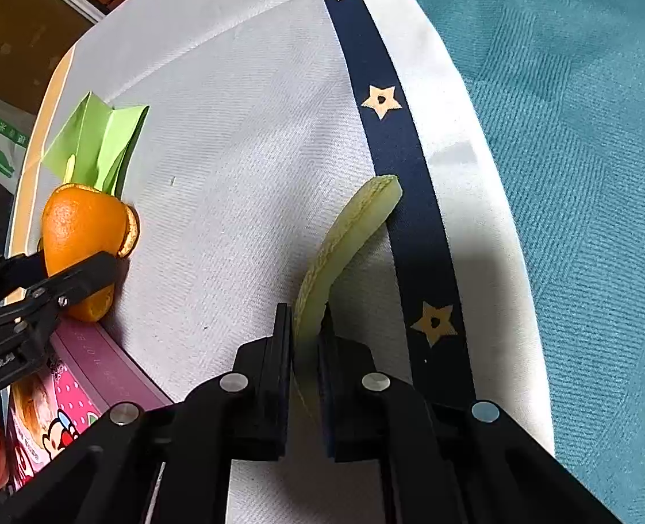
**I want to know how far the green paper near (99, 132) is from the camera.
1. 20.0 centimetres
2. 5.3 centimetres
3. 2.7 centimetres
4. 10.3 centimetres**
1.

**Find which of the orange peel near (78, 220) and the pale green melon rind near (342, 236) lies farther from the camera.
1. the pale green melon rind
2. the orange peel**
2.

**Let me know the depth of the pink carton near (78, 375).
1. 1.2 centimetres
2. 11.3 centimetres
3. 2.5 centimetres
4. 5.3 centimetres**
2.

